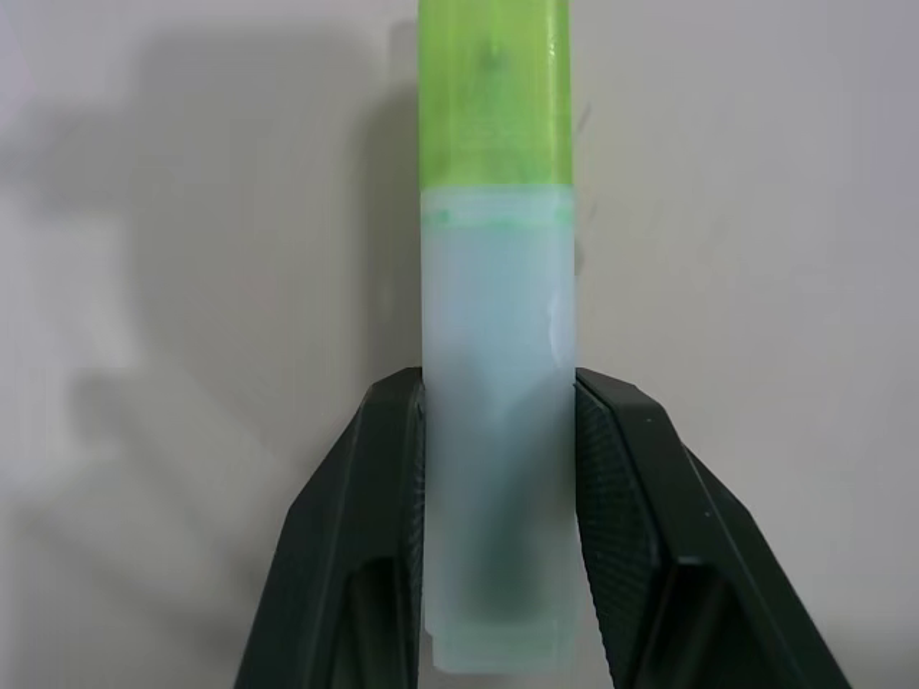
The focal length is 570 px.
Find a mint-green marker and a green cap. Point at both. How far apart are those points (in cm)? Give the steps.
Mint-green marker: at (503, 596), depth ≈ 8.8 cm
Green cap: at (493, 56), depth ≈ 8.2 cm
Offset across the image ≈ 8.1 cm
Depth offset = 8.8 - 8.2 = 0.6 cm
Distance = sqrt(offset across the image^2 + depth offset^2) = sqrt(8.1^2 + 0.6^2) = 8.1 cm
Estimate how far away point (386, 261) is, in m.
0.10
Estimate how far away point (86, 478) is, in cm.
11.0
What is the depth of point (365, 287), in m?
0.10
